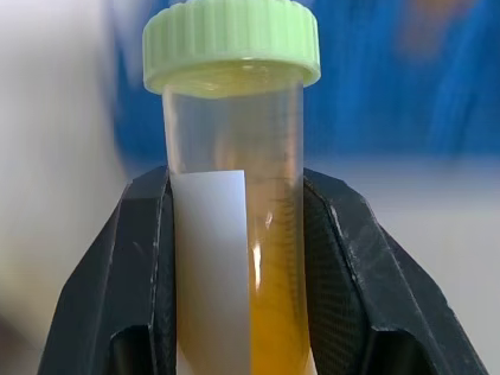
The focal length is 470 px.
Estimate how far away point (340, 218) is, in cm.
7.3
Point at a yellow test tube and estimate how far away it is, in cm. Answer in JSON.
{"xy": [230, 58], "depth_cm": 7.7}
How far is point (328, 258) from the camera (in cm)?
7.0
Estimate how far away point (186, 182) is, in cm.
8.0
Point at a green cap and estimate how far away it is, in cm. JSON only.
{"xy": [211, 29], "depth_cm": 7.8}
